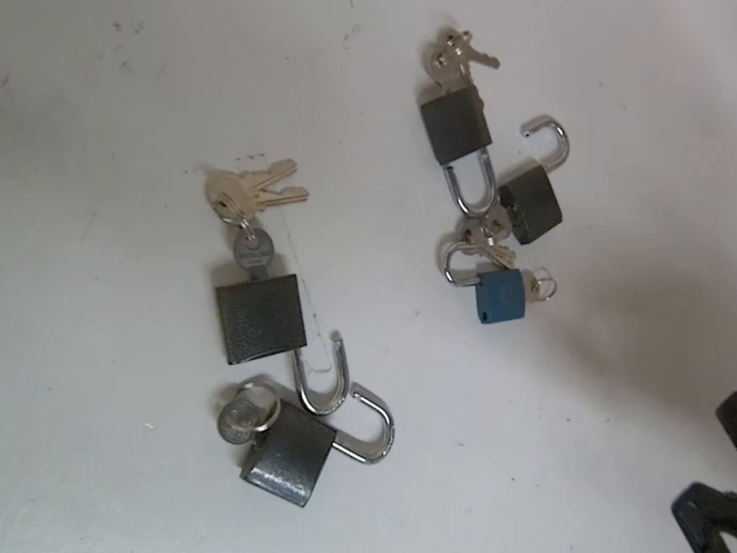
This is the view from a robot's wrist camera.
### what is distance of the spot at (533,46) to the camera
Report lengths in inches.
11.9 in

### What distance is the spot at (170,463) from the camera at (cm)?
20.8 cm

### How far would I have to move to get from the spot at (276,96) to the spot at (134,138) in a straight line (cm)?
5.8 cm

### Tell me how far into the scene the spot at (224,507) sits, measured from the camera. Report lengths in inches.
8.5 in

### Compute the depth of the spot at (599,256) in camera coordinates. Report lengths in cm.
32.5 cm

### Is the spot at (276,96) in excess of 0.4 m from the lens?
no

